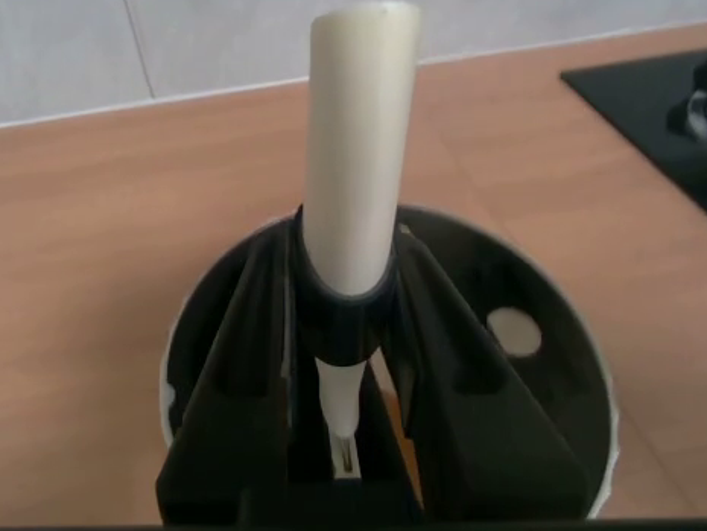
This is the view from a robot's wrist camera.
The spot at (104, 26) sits 51 centimetres from the camera.
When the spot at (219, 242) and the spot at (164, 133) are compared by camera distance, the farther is the spot at (164, 133).
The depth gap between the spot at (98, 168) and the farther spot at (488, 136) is 9 centimetres.
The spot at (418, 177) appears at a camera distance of 52 centimetres.
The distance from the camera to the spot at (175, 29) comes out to 54 centimetres.
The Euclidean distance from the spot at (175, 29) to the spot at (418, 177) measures 32 centimetres.
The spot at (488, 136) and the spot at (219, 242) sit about 33 centimetres from each other.
